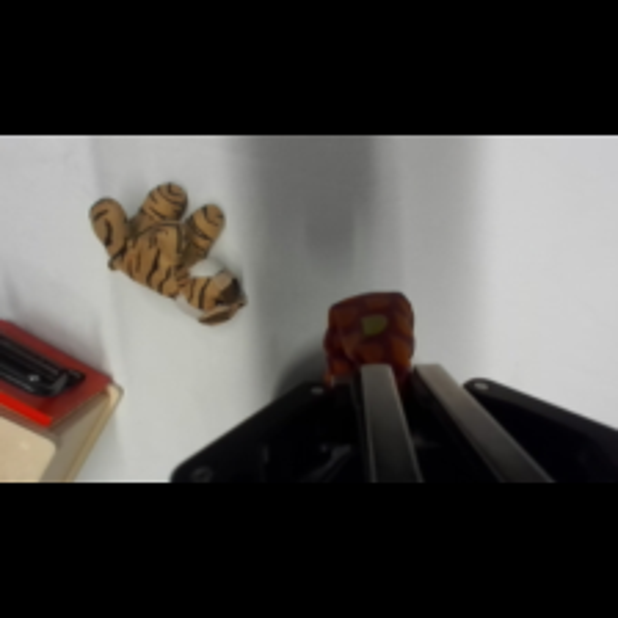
Which one is deeper in the image, the spot at (x=147, y=395) or the brown striped lumpy toy seen at (x=166, y=252)? -> The spot at (x=147, y=395)
So which is further, the box seen at (x=42, y=406) or the spot at (x=67, y=227)? -> The spot at (x=67, y=227)
Work out how far the spot at (x=423, y=291) is from the camera's viewpoint. [mm] -> 350 millimeters
What's the length of the vector from the brown striped lumpy toy seen at (x=166, y=252) to the box seen at (x=42, y=406) (mm)? -> 154 millimeters
Calculate the distance from the spot at (x=147, y=395) to the spot at (x=164, y=343). [mm] -> 59 millimeters
what is distance of the spot at (x=164, y=343) to the camera
[mm] -> 341 millimeters
